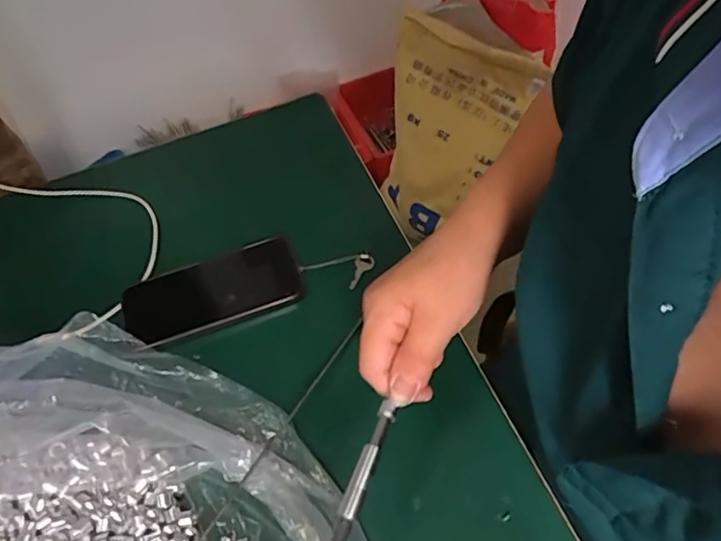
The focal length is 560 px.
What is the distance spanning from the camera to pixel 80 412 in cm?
42.8

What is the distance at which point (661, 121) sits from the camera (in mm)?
193

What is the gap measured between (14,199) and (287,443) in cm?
41.7

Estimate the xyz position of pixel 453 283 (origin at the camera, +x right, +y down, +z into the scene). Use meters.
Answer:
(0.056, 0.008, 0.340)

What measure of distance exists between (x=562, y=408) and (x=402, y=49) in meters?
1.063

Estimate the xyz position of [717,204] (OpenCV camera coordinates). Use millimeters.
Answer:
(116, -21, 182)

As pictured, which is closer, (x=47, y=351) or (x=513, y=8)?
(x=47, y=351)

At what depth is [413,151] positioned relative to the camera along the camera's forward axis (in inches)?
50.32

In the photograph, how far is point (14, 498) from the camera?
38.9 centimetres

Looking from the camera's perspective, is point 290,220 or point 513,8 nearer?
point 290,220

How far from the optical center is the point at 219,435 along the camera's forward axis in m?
0.409

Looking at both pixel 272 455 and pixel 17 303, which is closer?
pixel 272 455

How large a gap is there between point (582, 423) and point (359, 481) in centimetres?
12.4

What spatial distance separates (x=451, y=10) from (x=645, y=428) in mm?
1188

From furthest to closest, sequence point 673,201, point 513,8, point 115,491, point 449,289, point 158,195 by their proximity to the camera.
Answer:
point 513,8
point 158,195
point 115,491
point 449,289
point 673,201

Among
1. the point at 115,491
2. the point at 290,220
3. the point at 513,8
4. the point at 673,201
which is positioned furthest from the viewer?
the point at 513,8

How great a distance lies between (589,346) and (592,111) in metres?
0.111

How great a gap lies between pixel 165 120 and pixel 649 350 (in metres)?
1.517

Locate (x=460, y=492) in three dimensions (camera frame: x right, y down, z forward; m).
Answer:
(0.066, 0.146, 0.371)

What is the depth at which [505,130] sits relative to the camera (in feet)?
3.714

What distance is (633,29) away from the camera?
0.799 ft

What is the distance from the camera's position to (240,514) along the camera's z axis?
1.237 ft

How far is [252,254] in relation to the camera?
53.4cm
